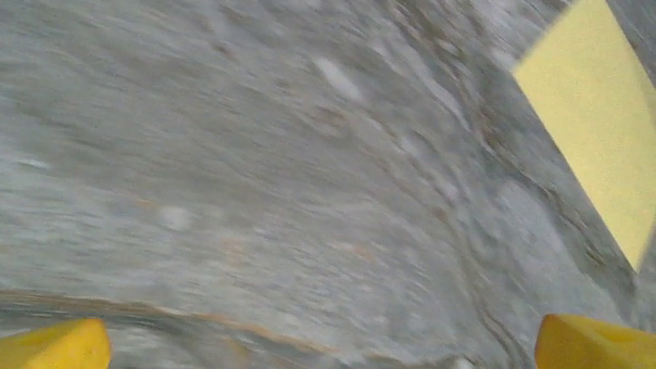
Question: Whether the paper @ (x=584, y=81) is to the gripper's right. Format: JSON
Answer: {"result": true}

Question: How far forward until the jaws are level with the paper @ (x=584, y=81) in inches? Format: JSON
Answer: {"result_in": 11.8}

